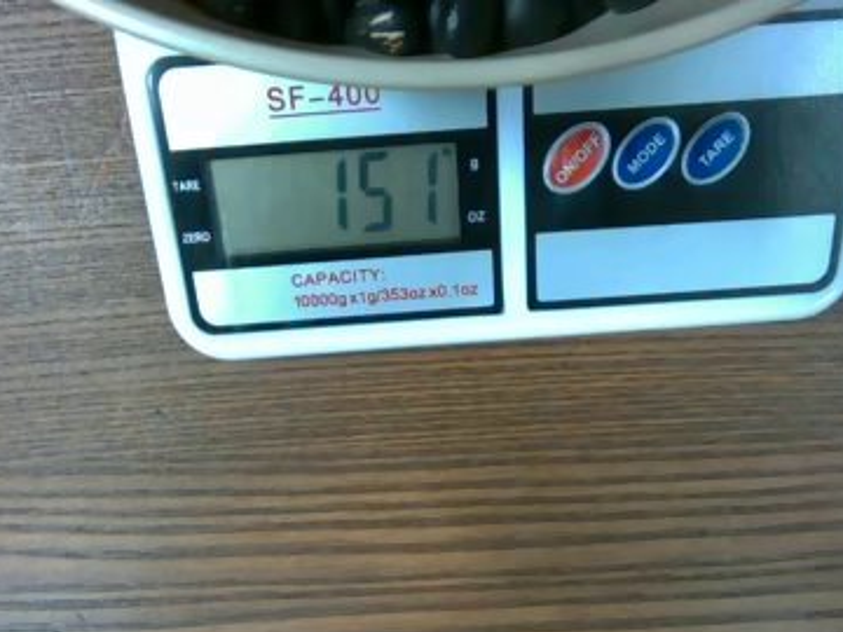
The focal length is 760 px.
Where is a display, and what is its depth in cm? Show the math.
Location: (350, 197)
Endpoints: (215, 208), (458, 191)
Size in pixels = √((458 - 215)² + (208 - 191)²) = 244 px
Real size ≈ 5.0 cm
Depth = focal length × real size / size in pixels = 760 × 5.0 / 244 = 15.6 cm
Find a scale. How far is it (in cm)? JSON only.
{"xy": [635, 197], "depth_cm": 15.8}
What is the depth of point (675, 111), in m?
0.152
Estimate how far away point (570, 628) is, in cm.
20.7
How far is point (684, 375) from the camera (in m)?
0.188
